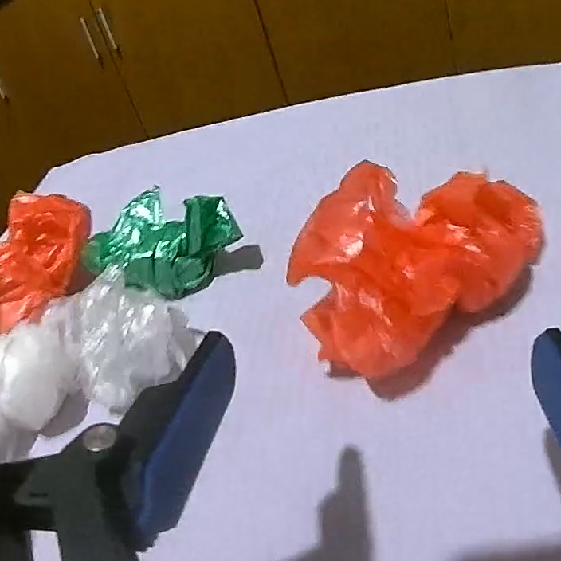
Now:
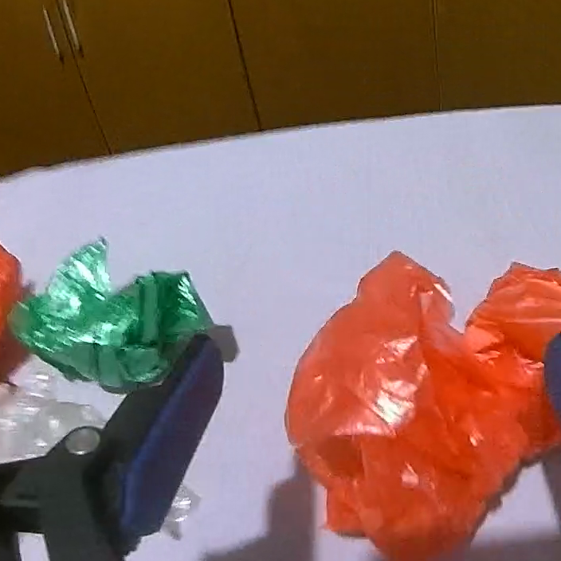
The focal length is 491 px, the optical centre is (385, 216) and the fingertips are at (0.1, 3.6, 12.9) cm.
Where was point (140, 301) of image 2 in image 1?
[187, 221]
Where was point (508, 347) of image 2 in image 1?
[442, 218]
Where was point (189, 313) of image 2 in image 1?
[224, 227]
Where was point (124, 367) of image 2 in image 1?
[175, 276]
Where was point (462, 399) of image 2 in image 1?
[404, 249]
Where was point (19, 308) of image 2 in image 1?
[90, 245]
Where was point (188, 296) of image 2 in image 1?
[224, 214]
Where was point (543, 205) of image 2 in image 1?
[511, 143]
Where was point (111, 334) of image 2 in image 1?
[165, 248]
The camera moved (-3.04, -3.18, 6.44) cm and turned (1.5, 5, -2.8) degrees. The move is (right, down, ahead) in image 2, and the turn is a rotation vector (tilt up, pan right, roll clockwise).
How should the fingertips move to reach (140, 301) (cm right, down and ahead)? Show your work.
In image 1: (187, 221)
Lens distortion: too large to triangulate
Depth by eye ≈ 18.3 cm
Right of the camera ≈ -10.1 cm
Down from the camera ≈ 3.5 cm
Offset = (right, down, depth) - fingertips = (-10.1, 3.5, 18.3) - (0.1, 3.6, 12.9) = (-10.2, -0.1, 5.4) cm
Between the fingers? no
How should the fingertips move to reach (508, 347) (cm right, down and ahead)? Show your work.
In image 1: (442, 218)
Lens distortion: small
Corrected for the turn = (442, 218) rotated by (-1.5, -5, 2.8) degrees = (398, 233)
Shift in y = 233 - 347 = -114 px
Pixels from centre = 233 - 216 = 17 px
Depth = (focal length · move down - pixels from centre · move ahead) / shift = (491 · (-3.18) - 17 · 6.44) / (-114) = (-1561.38 - 109.48) / (-114) = -1670.86 / (-114) = 14.7 cm
Right of the camera ≈ 3.8 cm
Down from the camera ≈ 4.1 cm
Offset = (right, down, depth) - fingertips = (3.8, 4.1, 14.7) - (0.1, 3.6, 12.9) = (3.7, 0.5, 1.8) cm
Between the fingers? no
